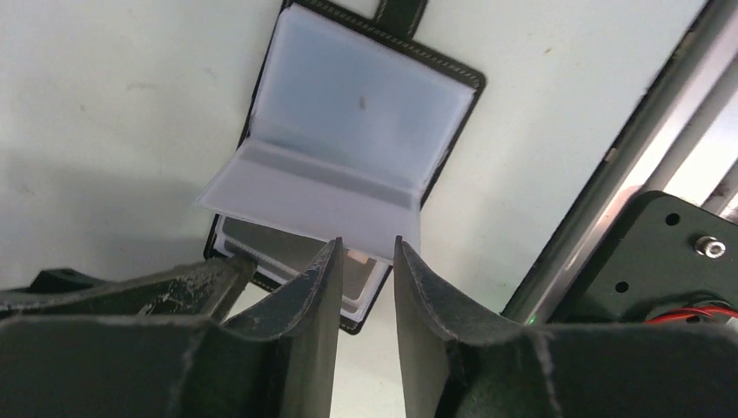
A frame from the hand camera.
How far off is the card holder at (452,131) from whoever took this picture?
~19.0 centimeters

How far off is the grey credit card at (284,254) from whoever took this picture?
~21.6 centimeters

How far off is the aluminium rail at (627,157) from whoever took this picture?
~18.4 centimeters

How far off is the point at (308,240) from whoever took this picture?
~21.0 centimeters

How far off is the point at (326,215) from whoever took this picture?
~17.1 centimeters

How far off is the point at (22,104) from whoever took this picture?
~21.6 centimeters

